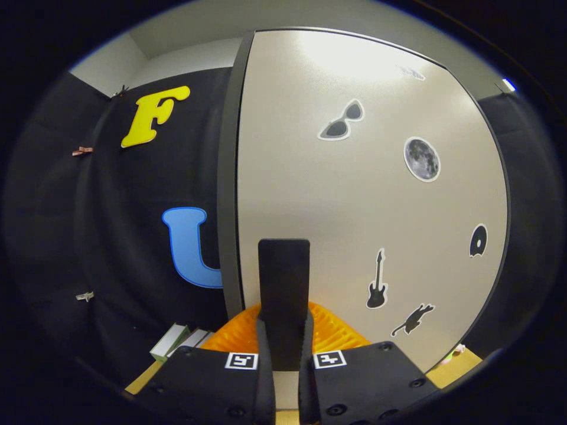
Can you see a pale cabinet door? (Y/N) Y
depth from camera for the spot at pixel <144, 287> 0.563 m
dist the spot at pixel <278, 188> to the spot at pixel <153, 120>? 0.755 m
